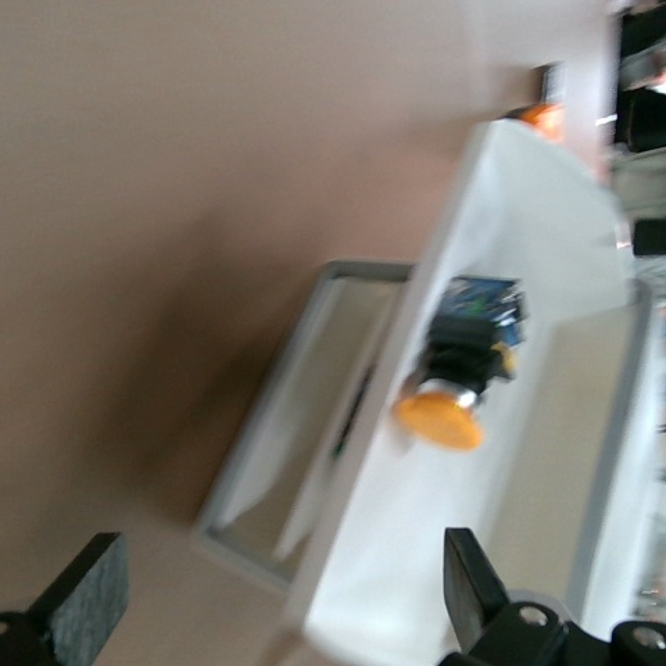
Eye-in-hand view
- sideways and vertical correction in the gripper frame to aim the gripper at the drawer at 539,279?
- 16.4cm right, 8.5cm up
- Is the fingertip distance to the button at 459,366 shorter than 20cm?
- yes
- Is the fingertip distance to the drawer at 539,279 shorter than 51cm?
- yes
